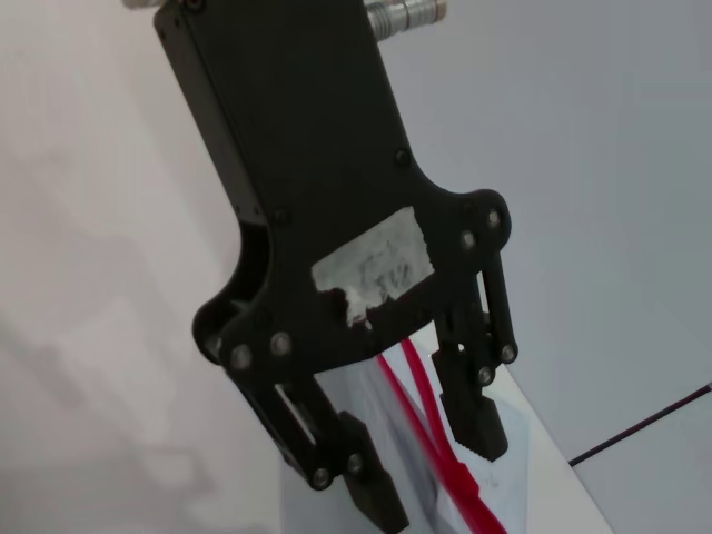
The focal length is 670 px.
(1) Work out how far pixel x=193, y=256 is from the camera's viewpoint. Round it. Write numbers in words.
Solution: Thirty-nine centimetres.
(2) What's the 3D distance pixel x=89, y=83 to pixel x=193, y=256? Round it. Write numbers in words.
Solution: Thirteen centimetres.
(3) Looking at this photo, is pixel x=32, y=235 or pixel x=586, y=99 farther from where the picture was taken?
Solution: Pixel x=586, y=99.
